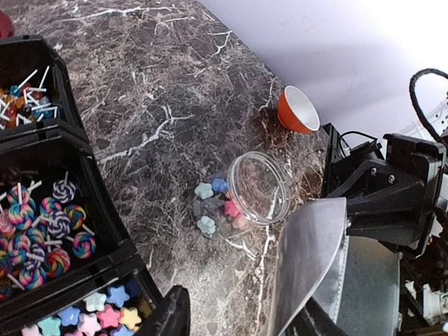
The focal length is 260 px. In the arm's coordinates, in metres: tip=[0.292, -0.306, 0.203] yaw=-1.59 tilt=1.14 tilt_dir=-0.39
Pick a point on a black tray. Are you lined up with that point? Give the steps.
Black tray: pixel (50, 152)
Where the gripper would land if it went straight down: (124, 297)
Gap right in the picture: about -0.102 m
Gap up in the picture: about 0.103 m
Picture right, in the arm's axes = (cos(yaw), sin(yaw)) = (cos(-1.59), sin(-1.59)) = (-0.019, -1.000)
Picture up, in the arm's axes = (-sin(yaw), cos(yaw)) = (1.000, -0.019)
Move = gap right * picture right + gap up * picture up = -0.102 * (-0.019, -1.000) + 0.103 * (1.000, -0.019) = (0.105, 0.100) m
Target = tip + move = (0.292, -0.306) + (0.105, 0.100) = (0.397, -0.206) m
Distance to move = sqrt(0.105^2 + 0.100^2) = 0.145 m
Lined up (within 0.02 m)? 0.145 >= 0.02, so no
